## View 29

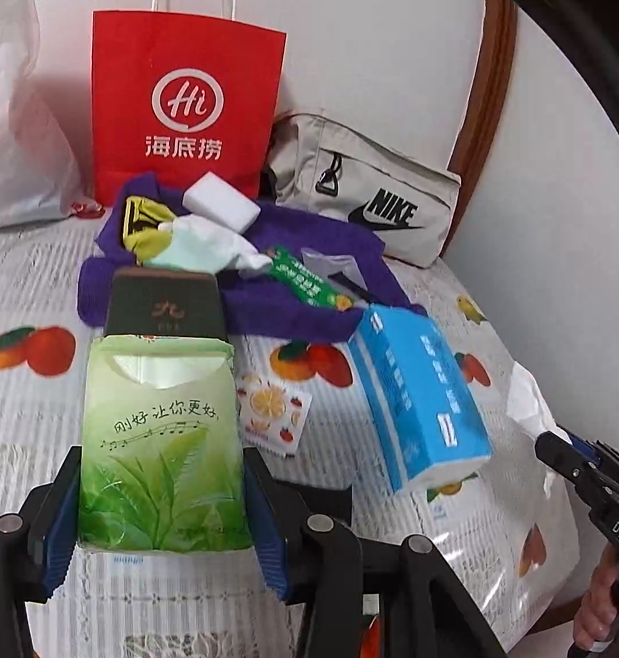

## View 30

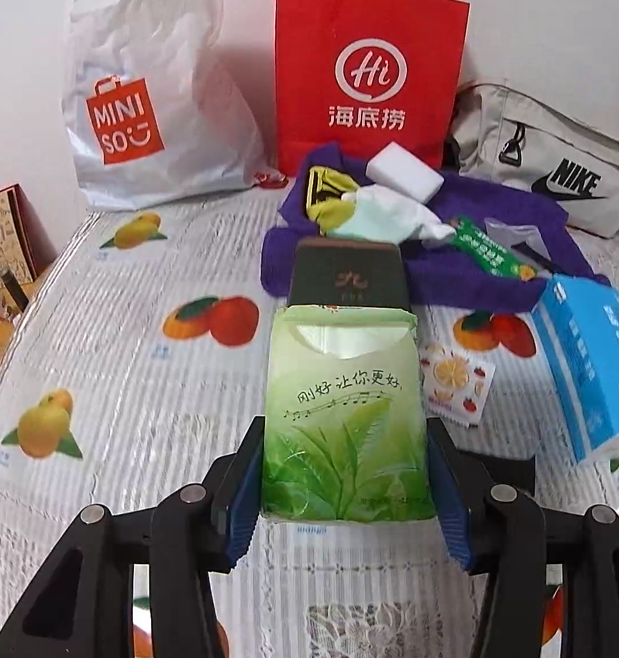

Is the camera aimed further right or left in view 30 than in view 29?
left

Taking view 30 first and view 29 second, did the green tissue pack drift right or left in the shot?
left

